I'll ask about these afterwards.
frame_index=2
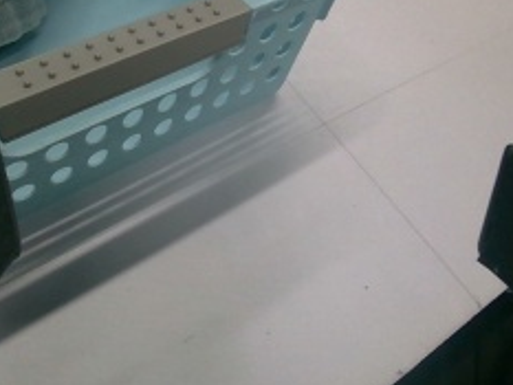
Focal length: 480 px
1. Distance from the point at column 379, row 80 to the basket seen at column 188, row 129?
11.5 cm
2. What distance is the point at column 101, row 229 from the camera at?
18.4 cm
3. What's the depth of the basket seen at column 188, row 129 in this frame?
20.4 cm
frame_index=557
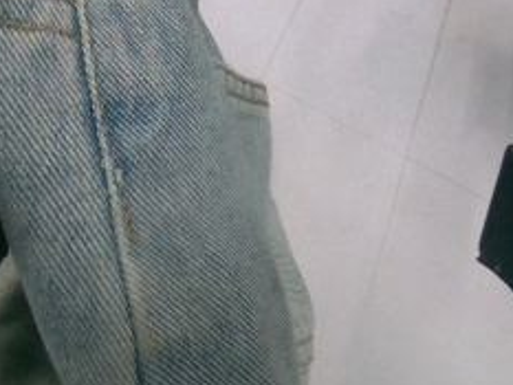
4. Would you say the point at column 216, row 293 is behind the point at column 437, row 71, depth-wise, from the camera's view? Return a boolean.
false
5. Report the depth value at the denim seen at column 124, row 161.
8.5 cm
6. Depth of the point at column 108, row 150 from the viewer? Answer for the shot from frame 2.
17.5 cm
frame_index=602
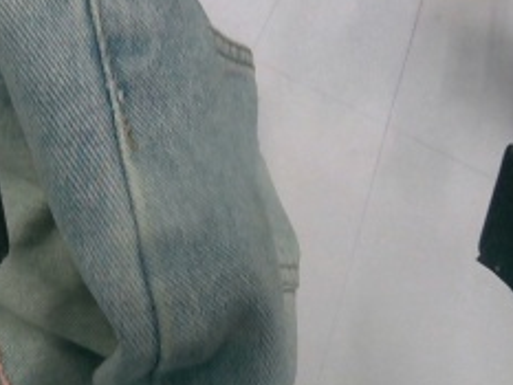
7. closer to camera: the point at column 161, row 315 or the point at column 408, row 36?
the point at column 161, row 315
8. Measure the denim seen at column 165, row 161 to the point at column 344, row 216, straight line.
16.5 cm
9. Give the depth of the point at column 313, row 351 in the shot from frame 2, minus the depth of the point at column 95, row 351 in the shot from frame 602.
4.7 cm
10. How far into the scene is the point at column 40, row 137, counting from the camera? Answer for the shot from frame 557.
8.0 cm
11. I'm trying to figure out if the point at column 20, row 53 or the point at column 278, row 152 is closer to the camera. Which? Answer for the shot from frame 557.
the point at column 20, row 53
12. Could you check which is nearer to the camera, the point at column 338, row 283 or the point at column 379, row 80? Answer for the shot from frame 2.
the point at column 338, row 283
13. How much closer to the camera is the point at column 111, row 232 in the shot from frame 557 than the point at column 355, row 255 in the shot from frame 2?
12.3 cm
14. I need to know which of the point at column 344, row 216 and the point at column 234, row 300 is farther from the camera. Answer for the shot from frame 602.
the point at column 344, row 216
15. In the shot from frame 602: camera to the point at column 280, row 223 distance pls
17.9 cm
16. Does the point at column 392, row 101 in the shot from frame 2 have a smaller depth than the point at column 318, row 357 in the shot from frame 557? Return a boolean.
false
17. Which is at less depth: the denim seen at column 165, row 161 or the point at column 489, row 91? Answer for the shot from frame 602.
the denim seen at column 165, row 161
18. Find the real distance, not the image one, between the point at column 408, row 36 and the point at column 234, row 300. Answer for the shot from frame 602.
28.6 cm
